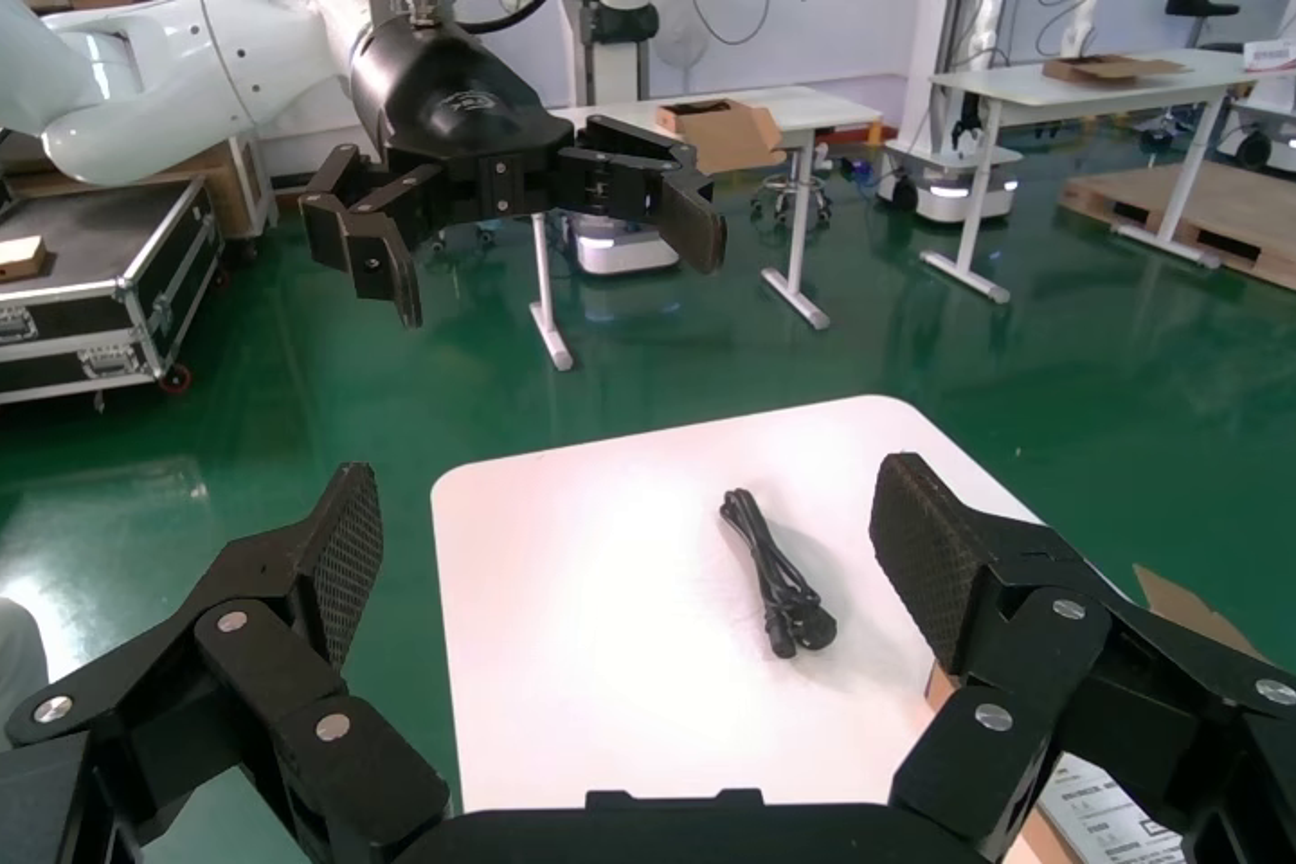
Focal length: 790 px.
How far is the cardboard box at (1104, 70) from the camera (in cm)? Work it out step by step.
Actual span ≈ 49.8 cm
Edge pixels: (1043, 70), (1187, 70)
Apparent span = 1187 - 1043 = 144 px
Distance from the camera = focal length × actual span / apparent span = 790 × 49.8 / 144 = 273.2 cm
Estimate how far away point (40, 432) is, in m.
2.425
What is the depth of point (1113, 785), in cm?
54.5
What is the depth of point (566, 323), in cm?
295.2
